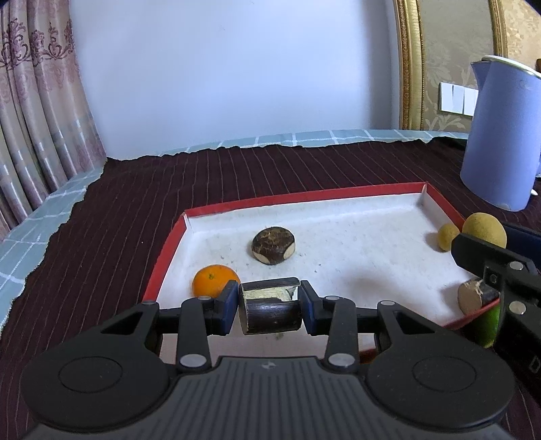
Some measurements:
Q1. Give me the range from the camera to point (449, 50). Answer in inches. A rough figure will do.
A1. It's about 18 in away.

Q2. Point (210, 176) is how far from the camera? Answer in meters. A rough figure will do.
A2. Close to 0.44 m.

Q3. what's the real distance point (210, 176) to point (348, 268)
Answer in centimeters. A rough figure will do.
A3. Roughly 30 cm in a straight line.

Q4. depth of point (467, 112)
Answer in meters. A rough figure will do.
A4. Close to 0.54 m.

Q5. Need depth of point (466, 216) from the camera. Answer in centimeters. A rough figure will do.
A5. Close to 26 cm.

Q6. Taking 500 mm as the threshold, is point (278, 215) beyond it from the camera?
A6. no

